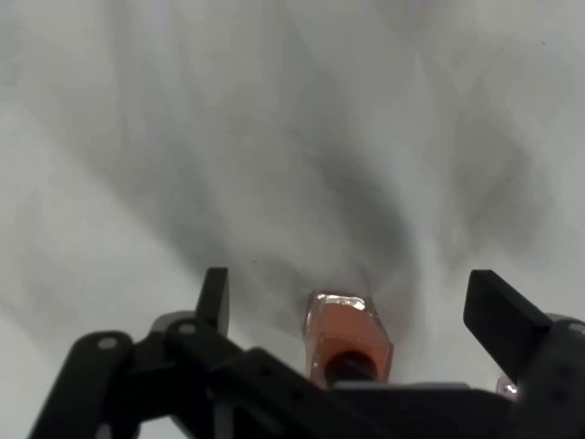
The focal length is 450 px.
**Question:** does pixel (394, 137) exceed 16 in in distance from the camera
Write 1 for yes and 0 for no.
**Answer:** 0

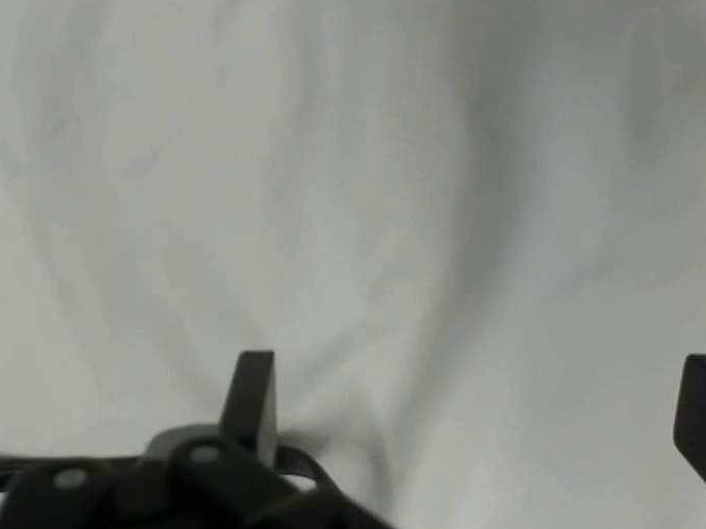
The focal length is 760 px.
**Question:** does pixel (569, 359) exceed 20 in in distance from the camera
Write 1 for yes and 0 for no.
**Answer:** 0

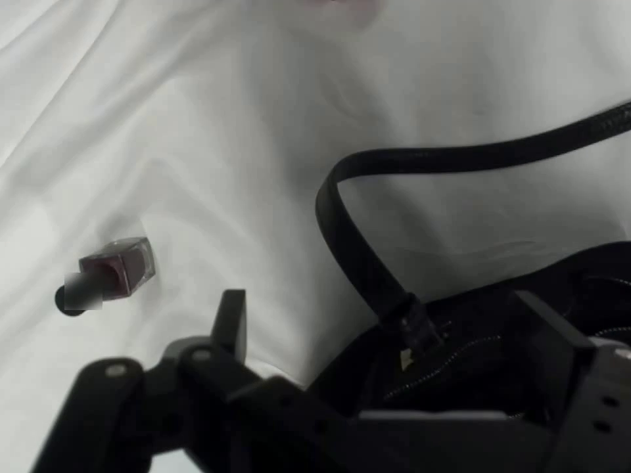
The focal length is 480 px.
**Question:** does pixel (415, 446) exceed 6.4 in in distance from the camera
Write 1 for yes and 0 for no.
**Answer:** 0

